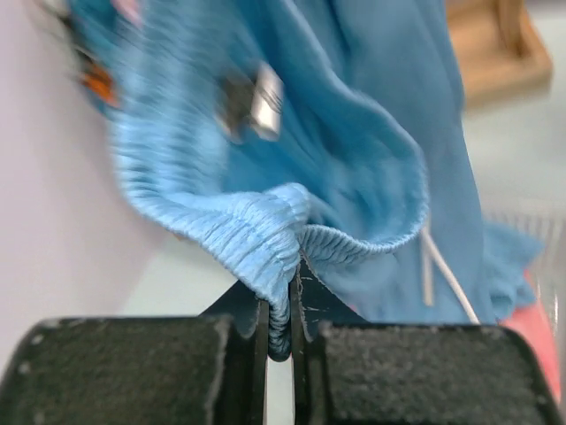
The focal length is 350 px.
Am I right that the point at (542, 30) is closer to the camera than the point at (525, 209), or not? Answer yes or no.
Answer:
No.
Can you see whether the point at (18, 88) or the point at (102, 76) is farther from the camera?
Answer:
The point at (18, 88) is the farther one.
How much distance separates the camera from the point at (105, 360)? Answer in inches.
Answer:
Approximately 1.3 inches.
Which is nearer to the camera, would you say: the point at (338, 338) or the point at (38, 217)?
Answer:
the point at (338, 338)
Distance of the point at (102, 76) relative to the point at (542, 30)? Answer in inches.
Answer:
Close to 27.5 inches.
